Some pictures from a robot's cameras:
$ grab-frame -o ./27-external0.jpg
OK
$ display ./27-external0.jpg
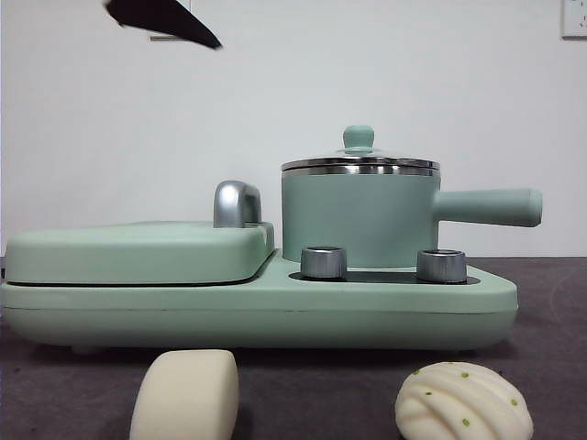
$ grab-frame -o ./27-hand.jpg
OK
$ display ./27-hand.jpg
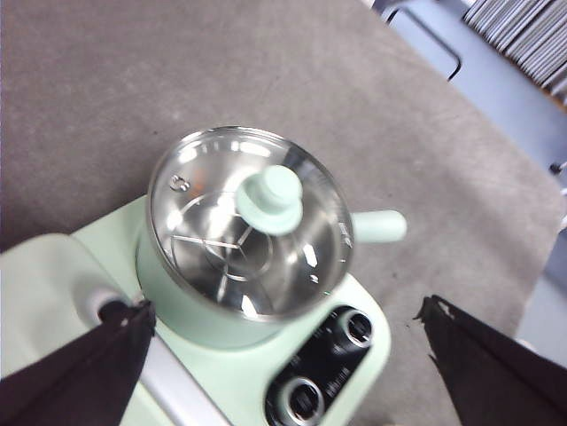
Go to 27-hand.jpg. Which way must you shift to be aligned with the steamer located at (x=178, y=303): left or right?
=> left
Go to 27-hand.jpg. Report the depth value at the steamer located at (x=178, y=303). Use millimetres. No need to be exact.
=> 270
